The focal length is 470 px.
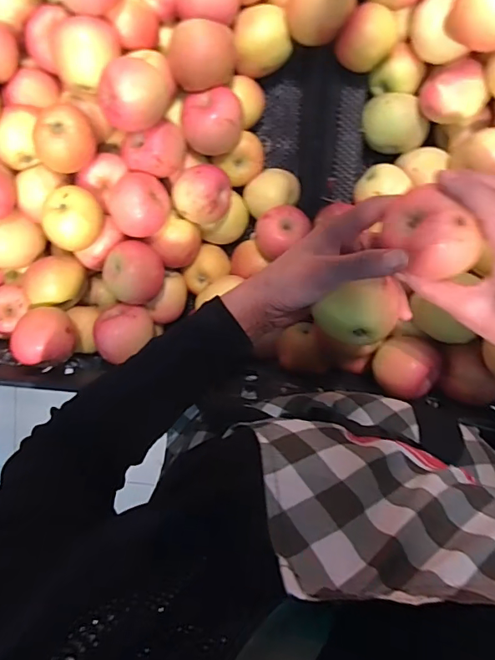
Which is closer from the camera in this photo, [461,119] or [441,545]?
[441,545]

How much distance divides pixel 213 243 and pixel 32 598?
0.415m

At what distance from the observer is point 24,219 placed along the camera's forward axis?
48.7cm

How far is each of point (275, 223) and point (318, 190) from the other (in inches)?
3.07

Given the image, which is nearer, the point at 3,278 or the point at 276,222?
the point at 276,222

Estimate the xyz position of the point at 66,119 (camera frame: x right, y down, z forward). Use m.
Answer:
(-0.174, -0.204, 0.416)

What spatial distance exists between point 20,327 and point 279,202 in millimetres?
309

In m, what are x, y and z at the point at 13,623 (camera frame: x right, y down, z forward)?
(-0.093, 0.114, 0.188)

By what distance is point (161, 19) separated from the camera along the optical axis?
471mm

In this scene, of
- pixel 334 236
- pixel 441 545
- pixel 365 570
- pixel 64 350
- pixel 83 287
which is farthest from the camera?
pixel 83 287

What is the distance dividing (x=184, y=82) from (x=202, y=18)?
6.0 centimetres

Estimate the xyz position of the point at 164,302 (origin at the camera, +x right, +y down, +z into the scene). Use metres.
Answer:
(-0.095, -0.034, 0.520)

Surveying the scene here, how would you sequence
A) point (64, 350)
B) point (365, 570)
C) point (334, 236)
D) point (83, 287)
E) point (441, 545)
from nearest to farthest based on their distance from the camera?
1. point (365, 570)
2. point (441, 545)
3. point (334, 236)
4. point (64, 350)
5. point (83, 287)

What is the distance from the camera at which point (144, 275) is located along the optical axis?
46.5 cm

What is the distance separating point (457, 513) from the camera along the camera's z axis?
265mm

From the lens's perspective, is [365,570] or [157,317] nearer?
[365,570]

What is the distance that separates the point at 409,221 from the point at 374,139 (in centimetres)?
23.2

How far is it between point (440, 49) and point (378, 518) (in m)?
0.440

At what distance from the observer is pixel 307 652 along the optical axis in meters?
0.191

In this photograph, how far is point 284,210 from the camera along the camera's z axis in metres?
0.491

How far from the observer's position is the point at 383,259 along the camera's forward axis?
30.8cm

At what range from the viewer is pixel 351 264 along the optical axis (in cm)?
31.3

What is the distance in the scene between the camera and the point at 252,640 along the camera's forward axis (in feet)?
0.625
